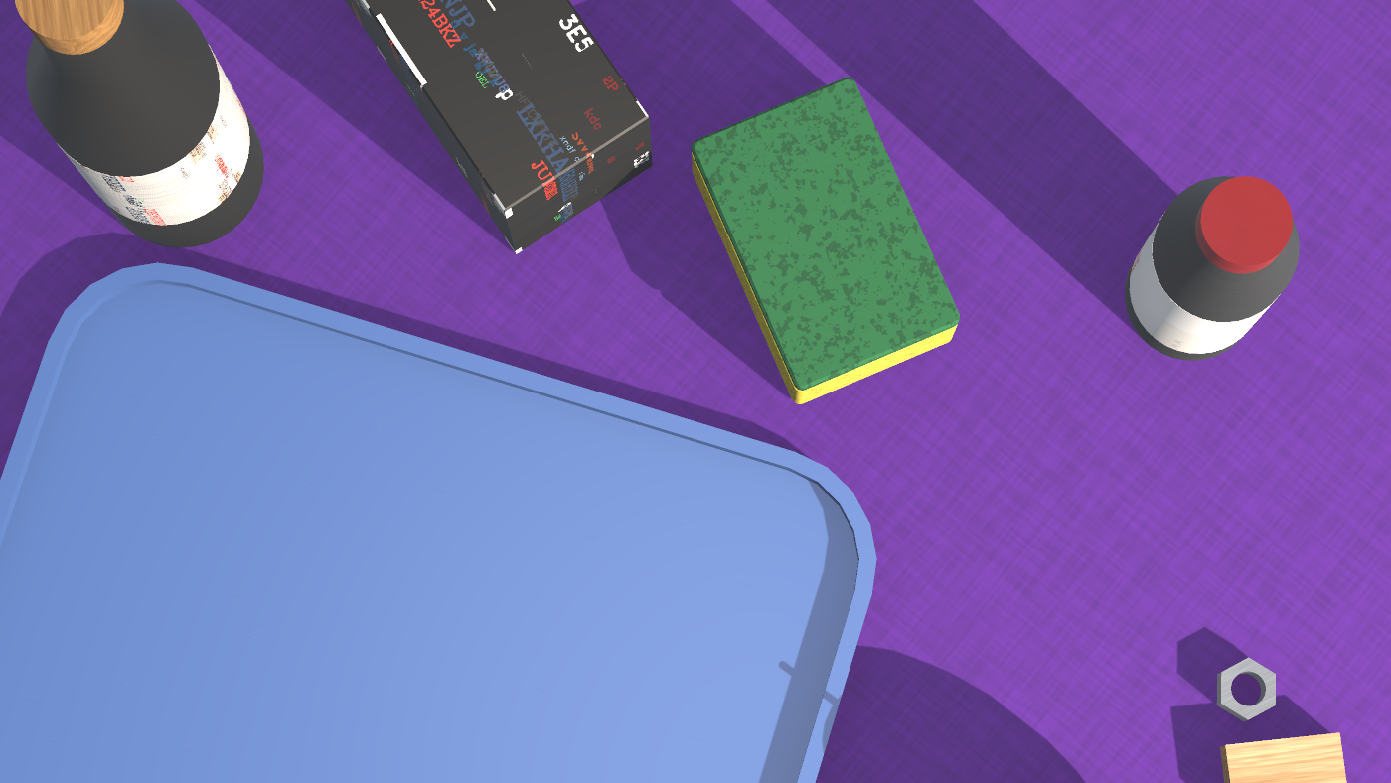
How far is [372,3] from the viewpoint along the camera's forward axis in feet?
3.810

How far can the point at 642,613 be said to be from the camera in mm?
1198

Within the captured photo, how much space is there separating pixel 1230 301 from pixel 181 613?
0.386 meters

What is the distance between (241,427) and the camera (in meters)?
1.209

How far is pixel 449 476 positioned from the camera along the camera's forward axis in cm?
120.6

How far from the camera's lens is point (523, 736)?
1191mm

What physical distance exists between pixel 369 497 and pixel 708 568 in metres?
0.125

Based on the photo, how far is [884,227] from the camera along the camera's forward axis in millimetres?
1185

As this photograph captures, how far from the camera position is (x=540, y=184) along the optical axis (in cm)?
115.1

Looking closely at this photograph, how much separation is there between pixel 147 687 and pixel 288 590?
60mm

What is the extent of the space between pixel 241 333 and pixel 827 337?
214 millimetres

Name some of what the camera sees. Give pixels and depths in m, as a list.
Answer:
- sponge (824, 240): 1.184 m

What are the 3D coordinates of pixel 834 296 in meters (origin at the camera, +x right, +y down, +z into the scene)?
(0.049, -0.033, 1.181)

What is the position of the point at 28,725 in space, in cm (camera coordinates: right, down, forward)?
(-23.7, 11.9, 119.2)

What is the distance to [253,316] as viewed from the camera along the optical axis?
121.6 centimetres
